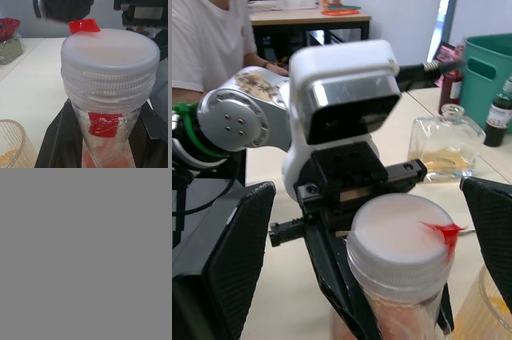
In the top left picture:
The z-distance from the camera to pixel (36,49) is 56.0 cm.
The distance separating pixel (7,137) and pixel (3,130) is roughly 1.1 cm.
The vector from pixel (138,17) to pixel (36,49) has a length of 51.5 cm.
